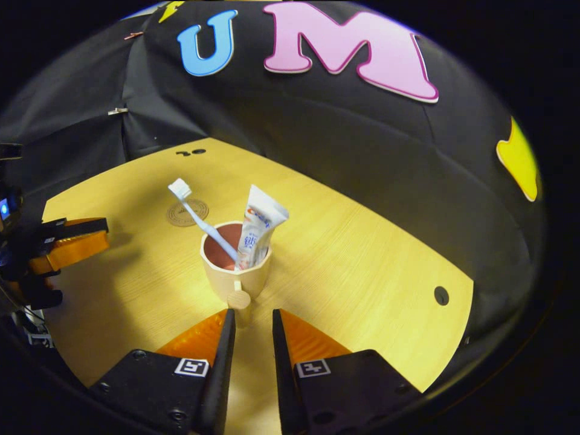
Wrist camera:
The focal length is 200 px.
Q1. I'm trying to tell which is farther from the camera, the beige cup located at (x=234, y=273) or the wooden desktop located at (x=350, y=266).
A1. The wooden desktop

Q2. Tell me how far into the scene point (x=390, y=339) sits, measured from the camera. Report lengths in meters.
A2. 0.197 m

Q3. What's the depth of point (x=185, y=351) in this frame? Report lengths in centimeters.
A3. 6.9 cm

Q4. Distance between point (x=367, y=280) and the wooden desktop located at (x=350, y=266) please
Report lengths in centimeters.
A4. 4.0 cm

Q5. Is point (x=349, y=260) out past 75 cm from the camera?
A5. No

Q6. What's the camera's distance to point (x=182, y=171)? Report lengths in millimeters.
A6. 499 mm

